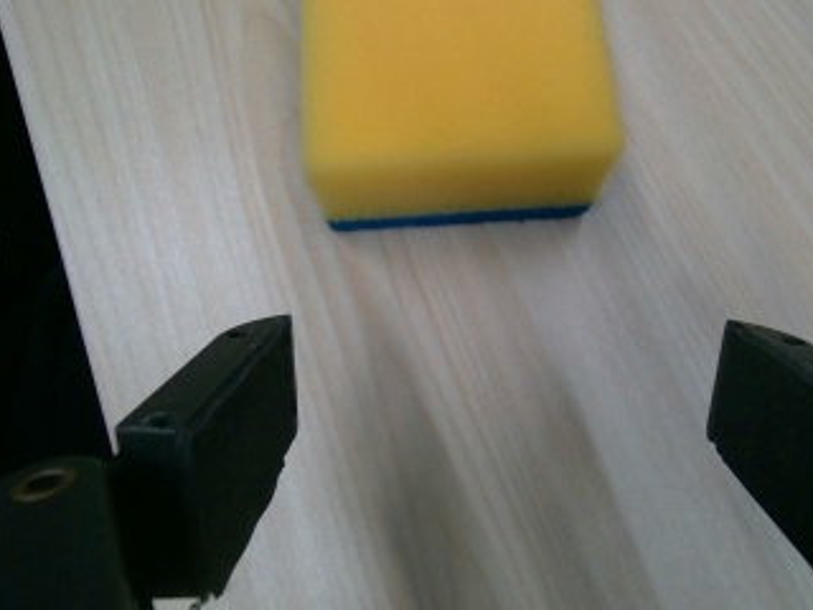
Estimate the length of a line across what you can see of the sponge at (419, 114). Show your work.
Physical size: about 6.9 cm
Endpoints: (303, 114), (618, 114)
Size in pixels = 618 - 303 = 315 px
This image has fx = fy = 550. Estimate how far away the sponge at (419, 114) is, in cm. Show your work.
Distance = focal length * physical size / size in pixels = 550 * 6.9 / 315 = 12.0 cm
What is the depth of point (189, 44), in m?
0.161
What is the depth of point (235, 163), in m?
0.151
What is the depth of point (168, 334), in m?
0.139
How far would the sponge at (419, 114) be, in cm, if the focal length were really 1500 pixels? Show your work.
Distance = focal length * physical size / size in pixels = 1500 * 6.9 / 315 = 32.9 cm
